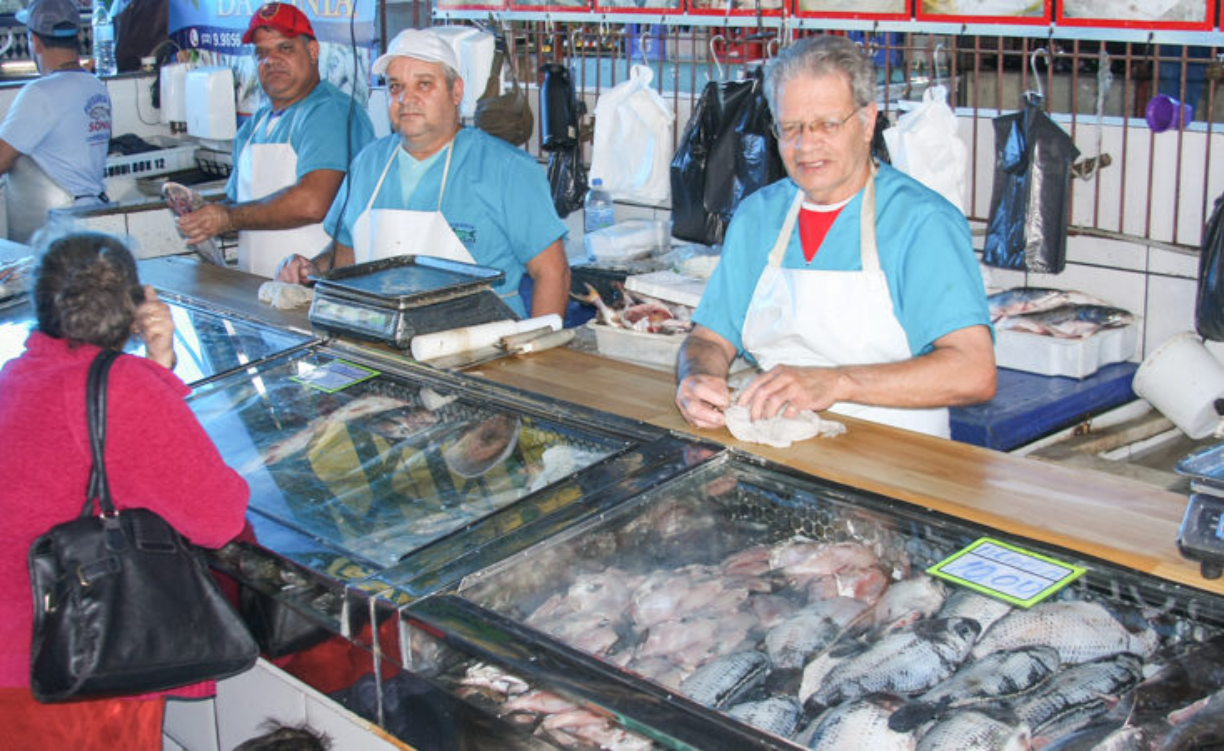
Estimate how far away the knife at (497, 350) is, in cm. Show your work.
Opposite edges: (429, 365), (574, 332)
True span across the view: about 38.2 cm
Span in pixels = sqrt((574 - 429)^2 + (365 - 332)^2) = 149 px
Focal length: about 1220 px
Distance = focal length * true span / span in pixels = 1220 * 38.2 / 149 = 312.8 cm
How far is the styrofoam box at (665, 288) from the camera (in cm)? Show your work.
Opposite edges: (627, 277), (701, 295)
True span across the view: about 25.7 cm
Span in pixels = sqrt((701 - 627)^2 + (295 - 277)^2) = 76 px
Distance = focal length * true span / span in pixels = 1220 * 25.7 / 76 = 412.6 cm
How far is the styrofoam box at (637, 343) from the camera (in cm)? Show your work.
Opposite edges: (588, 326), (685, 337)
True span across the view: about 26.2 cm
Span in pixels = sqrt((685 - 588)^2 + (337 - 326)^2) = 98 px
Distance = focal length * true span / span in pixels = 1220 * 26.2 / 98 = 326.2 cm
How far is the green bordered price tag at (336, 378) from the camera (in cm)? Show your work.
Opposite edges: (298, 381), (375, 371)
True span across the view: about 19.3 cm
Span in pixels = sqrt((375 - 298)^2 + (381 - 371)^2) = 78 px
Distance = focal length * true span / span in pixels = 1220 * 19.3 / 78 = 301.9 cm
